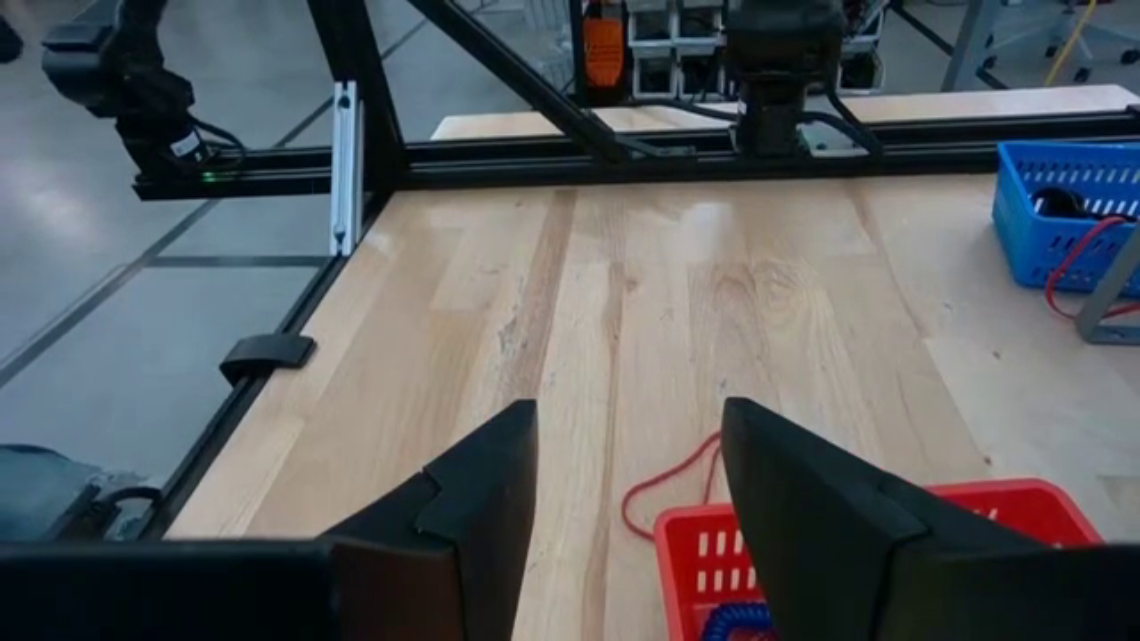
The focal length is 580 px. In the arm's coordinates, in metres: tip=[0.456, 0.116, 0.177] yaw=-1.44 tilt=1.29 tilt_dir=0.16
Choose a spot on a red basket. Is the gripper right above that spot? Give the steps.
Red basket: pixel (702, 554)
Going straight down, the gripper lands: below the picture
Gap right in the picture ≈ 0.026 m
Gap up in the picture ≈ 0.052 m
Picture right, in the arm's axes = (cos(yaw), sin(yaw)) = (cos(-1.44), sin(-1.44)) = (0.130, -0.991)
Picture up, in the arm's axes = (-sin(yaw), cos(yaw)) = (0.991, 0.130)
Move = gap right × picture right + gap up × picture up = 0.026 × (0.130, -0.991) + 0.052 × (0.991, 0.130) = (0.055, -0.019) m
Target = tip + move = (0.456, 0.116) + (0.055, -0.019) = (0.511, 0.097) m
Distance to move = √(0.055² + (-0.019)²) = 0.058 m
Lined up (within 0.02 m)? 0.058 ≥ 0.02, so no
